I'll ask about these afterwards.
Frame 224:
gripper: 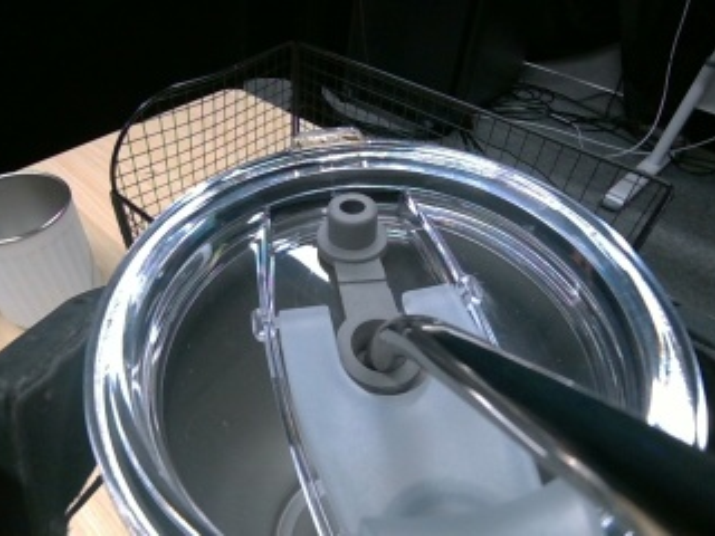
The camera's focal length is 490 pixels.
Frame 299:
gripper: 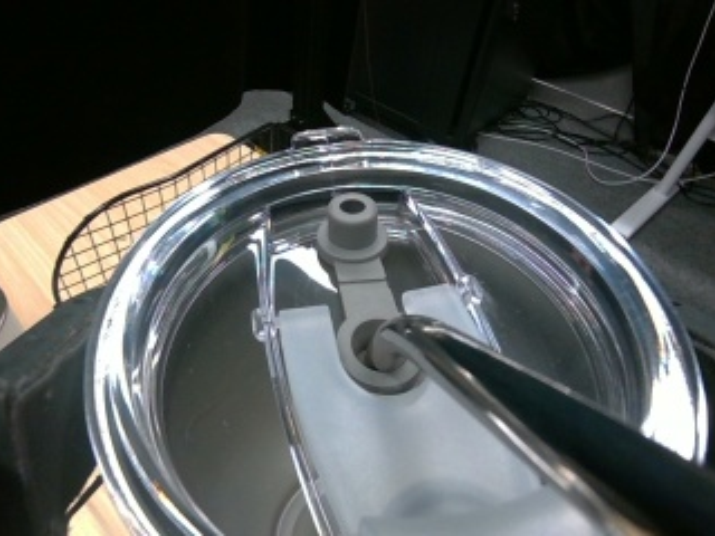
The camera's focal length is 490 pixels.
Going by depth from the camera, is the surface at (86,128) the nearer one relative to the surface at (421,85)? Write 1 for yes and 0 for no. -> 1
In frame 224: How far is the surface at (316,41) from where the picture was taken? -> 1.69 m.
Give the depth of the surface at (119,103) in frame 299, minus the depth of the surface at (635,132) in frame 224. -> -0.70 m.
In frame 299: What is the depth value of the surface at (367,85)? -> 1.73 m.
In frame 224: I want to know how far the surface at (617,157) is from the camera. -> 1.86 m.
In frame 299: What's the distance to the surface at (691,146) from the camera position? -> 1.63 m.
